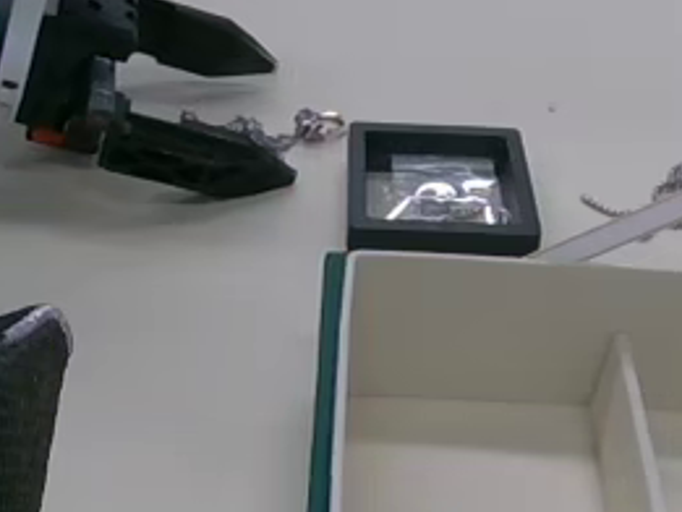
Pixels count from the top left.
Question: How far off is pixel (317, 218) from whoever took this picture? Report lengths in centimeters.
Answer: 38.9

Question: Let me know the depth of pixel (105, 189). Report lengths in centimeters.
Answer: 39.3

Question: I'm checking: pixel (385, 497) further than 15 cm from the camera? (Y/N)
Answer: Y

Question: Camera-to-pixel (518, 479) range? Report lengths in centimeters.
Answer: 28.9

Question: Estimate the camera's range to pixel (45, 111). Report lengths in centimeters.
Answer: 37.0

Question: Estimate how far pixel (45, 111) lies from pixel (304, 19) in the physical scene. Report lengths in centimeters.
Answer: 17.2

